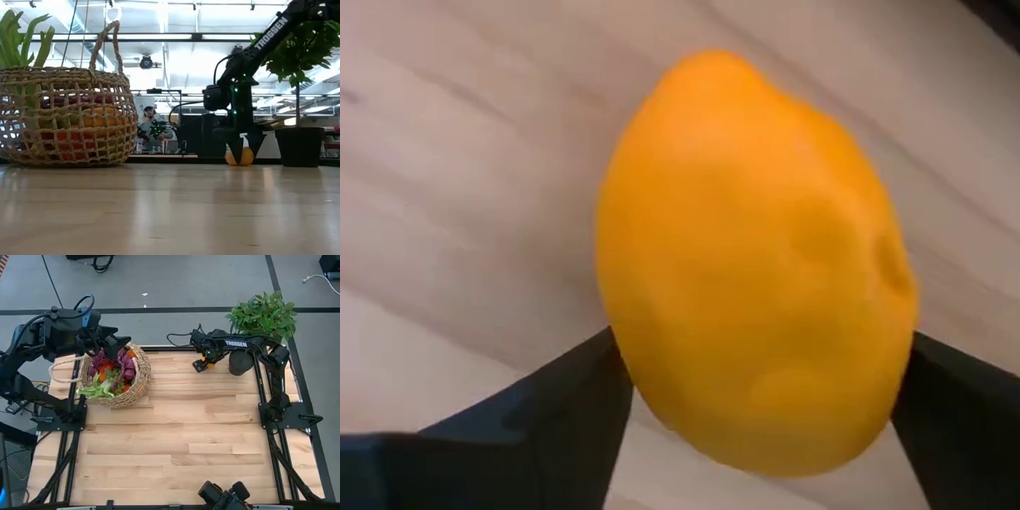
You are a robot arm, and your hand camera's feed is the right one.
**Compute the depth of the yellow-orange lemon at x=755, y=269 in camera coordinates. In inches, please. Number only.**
2.9

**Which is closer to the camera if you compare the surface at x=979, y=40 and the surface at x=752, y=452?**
surface at x=752, y=452

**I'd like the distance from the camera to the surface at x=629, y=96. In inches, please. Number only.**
4.4

